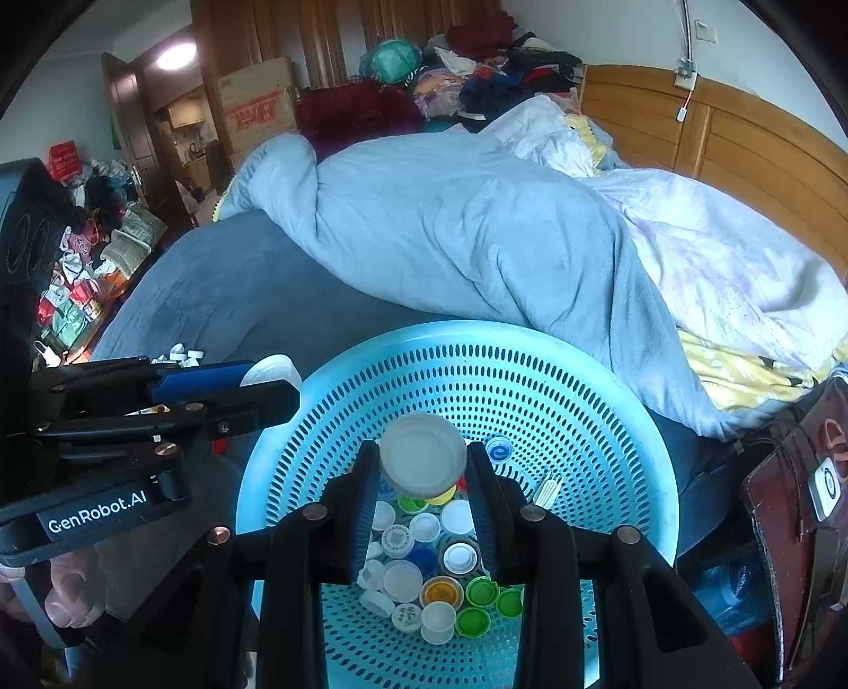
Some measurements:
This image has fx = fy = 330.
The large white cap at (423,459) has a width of 3.2 cm.
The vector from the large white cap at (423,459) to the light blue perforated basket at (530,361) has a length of 23.9 cm.
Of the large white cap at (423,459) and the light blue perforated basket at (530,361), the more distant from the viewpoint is the light blue perforated basket.
